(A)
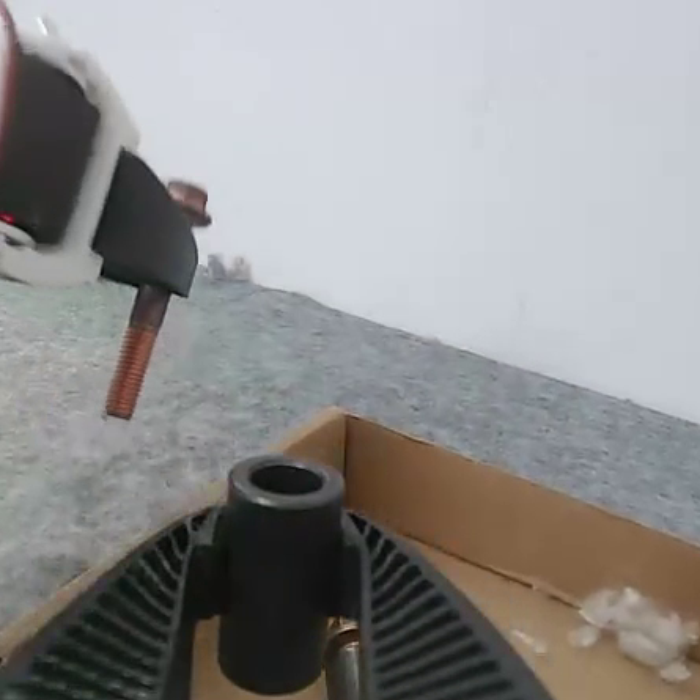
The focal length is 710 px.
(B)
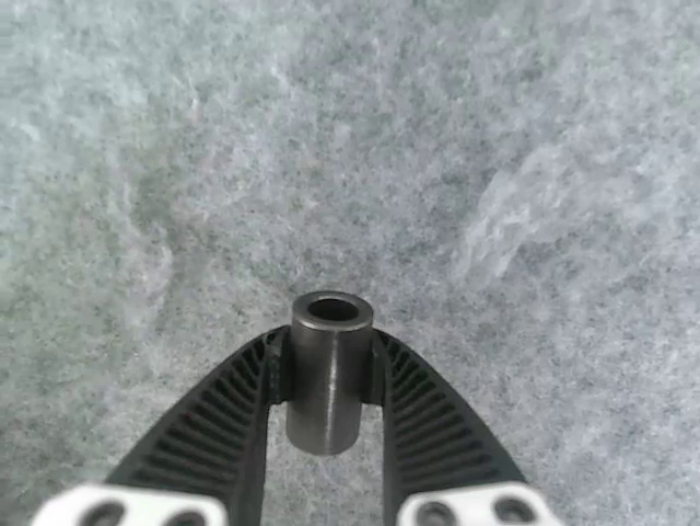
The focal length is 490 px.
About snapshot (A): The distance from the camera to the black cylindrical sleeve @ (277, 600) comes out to 112 millimetres.
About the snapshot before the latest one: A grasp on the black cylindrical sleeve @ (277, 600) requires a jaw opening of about 19 millimetres.
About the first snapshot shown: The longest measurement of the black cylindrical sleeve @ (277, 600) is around 40 millimetres.
